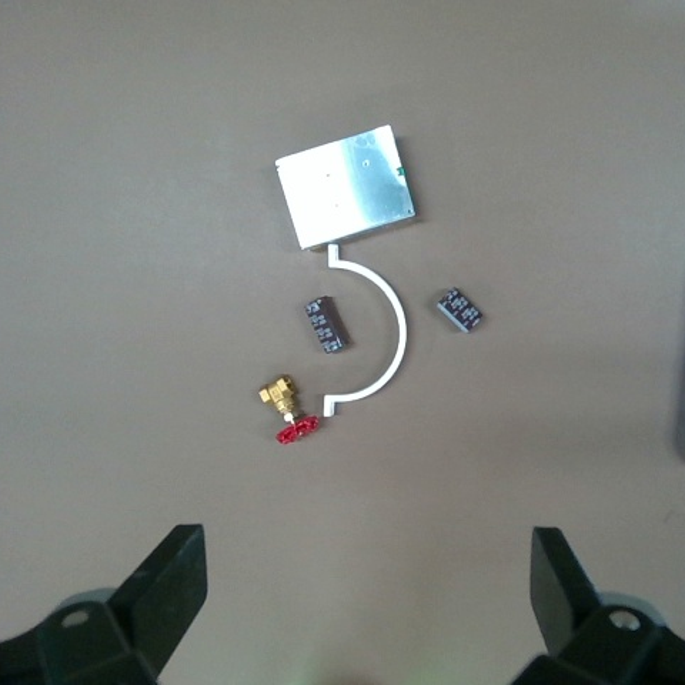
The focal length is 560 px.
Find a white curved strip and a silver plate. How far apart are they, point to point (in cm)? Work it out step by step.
White curved strip: pixel (336, 263), depth ~ 62.4 cm
Silver plate: pixel (346, 186), depth ~ 59.4 cm
Gap across the image ~ 8.0 cm
Depth gap = 62.4 - 59.4 = 3.0 cm
Distance = sqrt(gap across the image**2 + depth gap**2) = sqrt(8.0**2 + 3.0**2) = 8.5 cm
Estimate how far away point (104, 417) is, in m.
0.677
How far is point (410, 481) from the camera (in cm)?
67.5
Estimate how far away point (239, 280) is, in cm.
65.0
